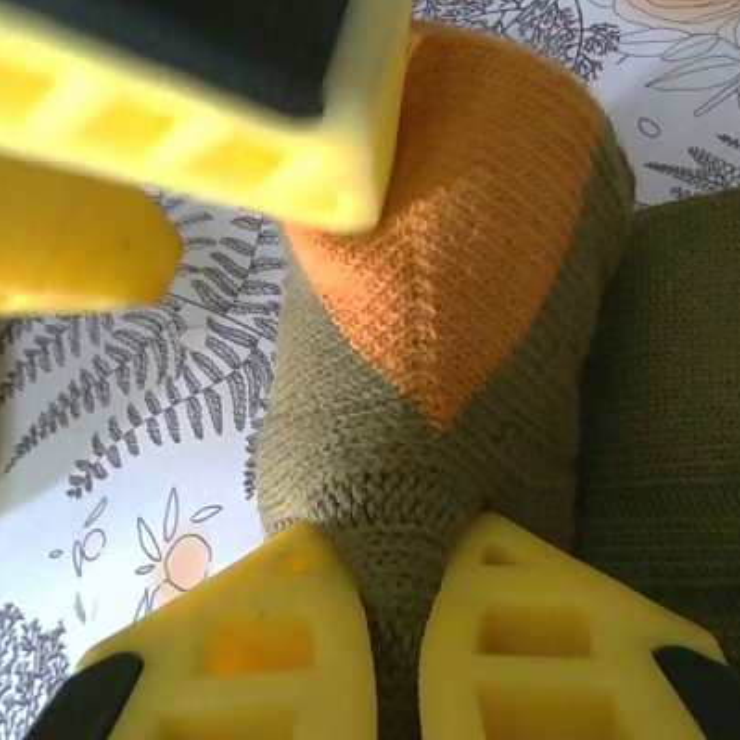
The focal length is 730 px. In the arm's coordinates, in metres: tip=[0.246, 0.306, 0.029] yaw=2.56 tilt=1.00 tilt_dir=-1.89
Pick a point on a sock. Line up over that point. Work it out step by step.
Sock: at (433, 332)
Where the gripper would land: (396, 570)
Error right in the image ≈ 0.013 m
Error up in the image ≈ 0.023 m
Image right, in the arm's axes = (cos(yaw), sin(yaw)) = (cos(2.56), sin(2.56)) = (-0.836, 0.549)
Image up, in the arm's axes = (-sin(yaw), cos(yaw)) = (-0.549, -0.836)
Move = error right * image right + error up * image up = 0.013 * (-0.836, 0.549) + 0.023 * (-0.549, -0.836) = (-0.023, -0.012) m
Target = tip + move = (0.246, 0.306) + (-0.023, -0.012) = (0.223, 0.294) m
Length of the move = sqrt((-0.023)^2 + (-0.012)^2) = 0.026 m
Lined up before the move (within 0.02 m)? 0.026 >= 0.02, so no
